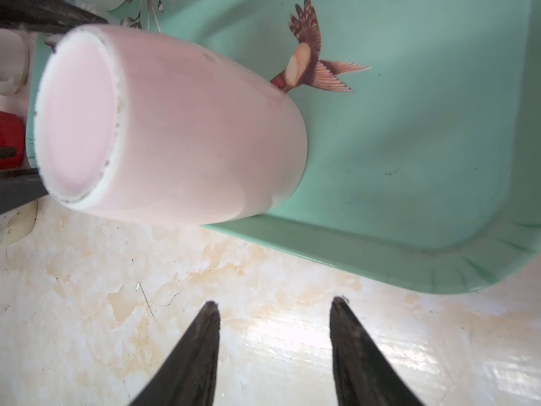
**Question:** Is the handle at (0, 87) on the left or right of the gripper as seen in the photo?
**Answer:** left

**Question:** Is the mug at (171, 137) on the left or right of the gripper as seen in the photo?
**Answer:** left

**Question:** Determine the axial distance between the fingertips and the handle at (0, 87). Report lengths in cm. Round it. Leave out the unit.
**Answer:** 27

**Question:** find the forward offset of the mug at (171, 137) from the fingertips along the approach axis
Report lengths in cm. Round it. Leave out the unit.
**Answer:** 2

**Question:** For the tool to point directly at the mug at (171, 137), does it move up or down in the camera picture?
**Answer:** up

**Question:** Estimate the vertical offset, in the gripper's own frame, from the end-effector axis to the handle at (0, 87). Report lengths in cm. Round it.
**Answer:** 3 up

